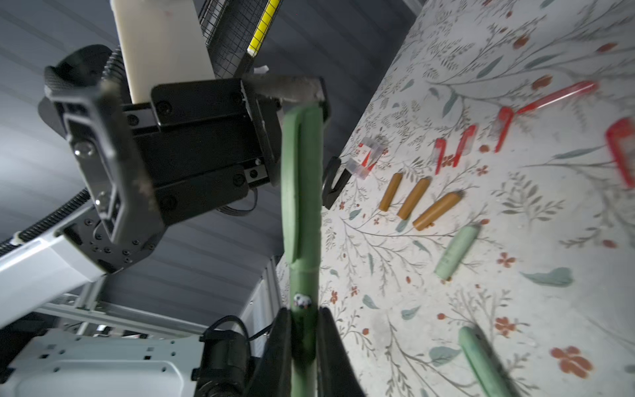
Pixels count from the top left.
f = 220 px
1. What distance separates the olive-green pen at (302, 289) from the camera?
around 7.5 cm
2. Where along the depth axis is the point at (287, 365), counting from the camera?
around 6.3 cm
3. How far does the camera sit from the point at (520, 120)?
around 22.6 cm
